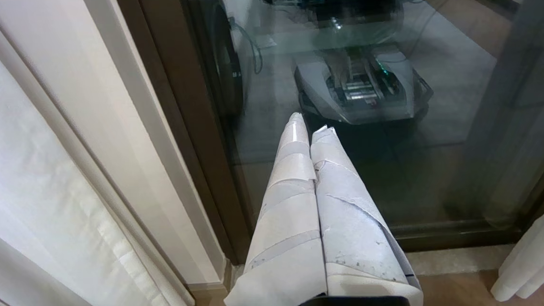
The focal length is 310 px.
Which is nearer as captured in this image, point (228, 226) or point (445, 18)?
point (445, 18)

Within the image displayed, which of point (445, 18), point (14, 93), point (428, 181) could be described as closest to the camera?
point (14, 93)

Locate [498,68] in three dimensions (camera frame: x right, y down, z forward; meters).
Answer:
(0.480, -0.178, 0.643)

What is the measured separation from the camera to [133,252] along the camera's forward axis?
67.0 cm

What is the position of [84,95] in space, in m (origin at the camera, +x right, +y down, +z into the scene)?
(-0.316, -0.097, 0.537)

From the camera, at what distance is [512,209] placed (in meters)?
0.948

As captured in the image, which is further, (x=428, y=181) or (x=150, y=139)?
(x=428, y=181)

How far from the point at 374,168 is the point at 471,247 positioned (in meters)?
0.492

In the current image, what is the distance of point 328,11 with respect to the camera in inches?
22.56

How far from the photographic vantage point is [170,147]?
0.699 metres

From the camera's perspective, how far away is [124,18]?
0.540m

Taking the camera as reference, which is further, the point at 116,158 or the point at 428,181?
the point at 428,181

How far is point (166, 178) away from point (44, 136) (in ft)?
0.777

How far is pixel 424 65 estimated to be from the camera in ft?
2.105

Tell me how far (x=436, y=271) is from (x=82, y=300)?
1.003 metres

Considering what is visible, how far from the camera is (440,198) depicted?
918mm

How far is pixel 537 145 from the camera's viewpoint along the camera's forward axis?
778mm

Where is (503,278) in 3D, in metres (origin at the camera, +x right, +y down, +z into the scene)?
(0.652, 0.354, 0.837)

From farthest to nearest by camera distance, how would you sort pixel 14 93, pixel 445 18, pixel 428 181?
pixel 428 181
pixel 445 18
pixel 14 93

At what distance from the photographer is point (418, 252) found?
100.0cm

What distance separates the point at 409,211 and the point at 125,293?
824mm

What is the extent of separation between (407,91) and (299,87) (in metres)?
0.241

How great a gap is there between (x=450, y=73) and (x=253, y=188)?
1.815ft
